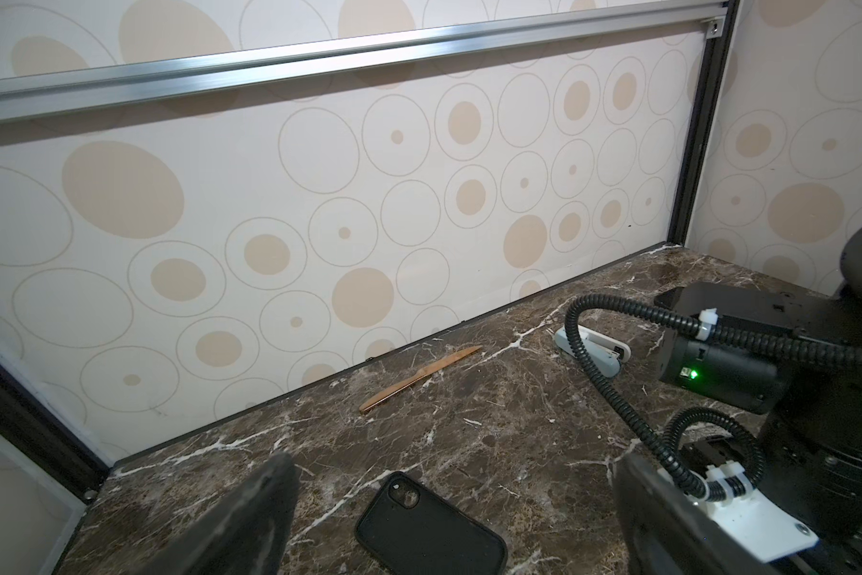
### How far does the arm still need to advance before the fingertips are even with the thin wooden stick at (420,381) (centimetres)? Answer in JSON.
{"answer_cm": 32.9}

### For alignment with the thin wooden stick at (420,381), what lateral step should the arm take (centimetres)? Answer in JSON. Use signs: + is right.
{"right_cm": -4.9}

